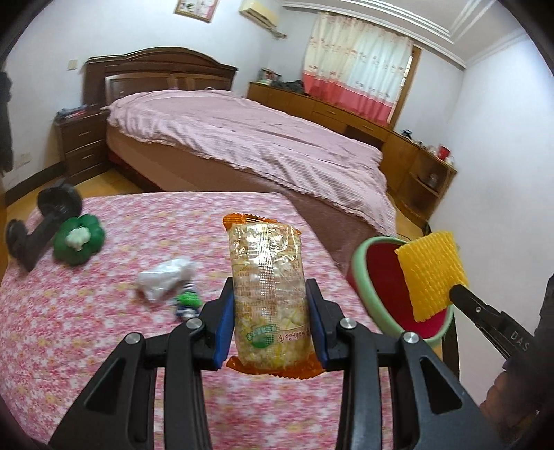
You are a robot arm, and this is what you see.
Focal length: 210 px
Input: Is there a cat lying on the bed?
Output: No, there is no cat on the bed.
Input: Pixel (317, 330) or pixel (341, 62): which one is nearer the camera?
Output: pixel (317, 330)
Input: Depth ordering question: the snack packet at pixel (268, 293) in front of the bin at pixel (364, 277) relative to the camera?
Output: Yes
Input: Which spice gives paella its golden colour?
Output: Saffron
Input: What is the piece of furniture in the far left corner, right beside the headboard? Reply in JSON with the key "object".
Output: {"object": "nightstand"}
Input: Which lies at a shorter distance from the camera: pixel (301, 64) or pixel (136, 185)?
Output: pixel (136, 185)
Input: What's the as-the-crow-flies distance from pixel (354, 287) to the snack packet at pixel (268, 293)? Use mm. Digits only.
Output: 258
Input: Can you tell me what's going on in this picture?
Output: Black gripper fingers are around a clear packet with orange edges above a pink floral cloth, with another robot arm at the right and a bed in the room behind.
